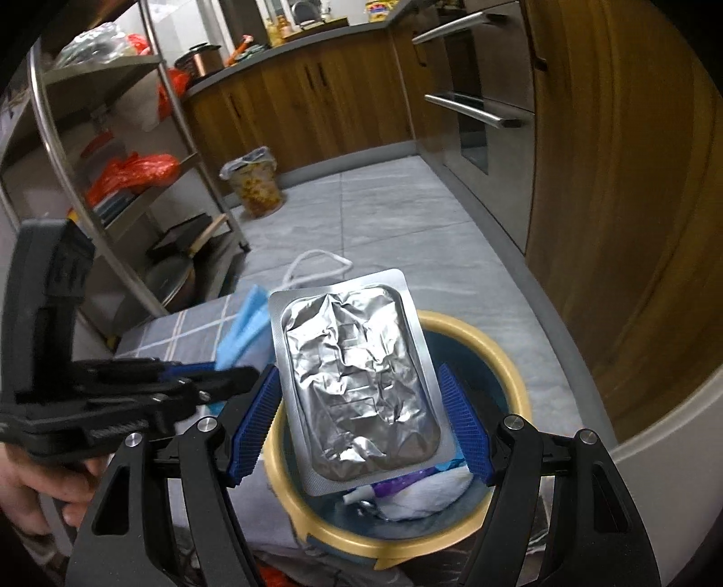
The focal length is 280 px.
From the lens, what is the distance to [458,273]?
27.63 inches

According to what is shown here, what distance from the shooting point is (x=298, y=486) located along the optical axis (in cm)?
21.6

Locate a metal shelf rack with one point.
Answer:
(62,166)

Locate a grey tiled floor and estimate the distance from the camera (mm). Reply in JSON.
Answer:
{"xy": [384, 208], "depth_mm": 1022}

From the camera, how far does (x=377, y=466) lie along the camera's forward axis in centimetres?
9.7

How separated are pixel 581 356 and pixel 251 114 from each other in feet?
5.21

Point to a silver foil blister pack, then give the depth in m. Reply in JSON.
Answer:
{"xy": [357, 384], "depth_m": 0.108}

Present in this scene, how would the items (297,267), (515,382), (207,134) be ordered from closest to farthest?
(515,382) → (297,267) → (207,134)

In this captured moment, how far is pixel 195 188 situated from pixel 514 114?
4.995ft

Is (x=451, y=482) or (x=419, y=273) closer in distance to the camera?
(x=451, y=482)

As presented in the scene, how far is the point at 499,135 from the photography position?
46.7 centimetres

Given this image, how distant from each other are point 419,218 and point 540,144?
0.59 meters

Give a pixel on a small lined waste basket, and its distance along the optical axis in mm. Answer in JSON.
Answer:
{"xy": [255, 185], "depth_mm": 1134}

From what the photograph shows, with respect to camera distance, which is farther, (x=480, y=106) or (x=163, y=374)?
(x=480, y=106)

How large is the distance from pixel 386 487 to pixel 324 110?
4.829 feet

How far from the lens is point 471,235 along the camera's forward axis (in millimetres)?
798

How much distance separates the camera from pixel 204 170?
0.78m

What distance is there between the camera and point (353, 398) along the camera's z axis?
0.10m

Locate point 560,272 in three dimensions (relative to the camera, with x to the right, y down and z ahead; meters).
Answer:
(0.350, -0.047, 0.400)

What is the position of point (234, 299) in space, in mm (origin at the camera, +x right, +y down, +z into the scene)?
(-229, 2, 464)

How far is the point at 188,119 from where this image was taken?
1.04 meters
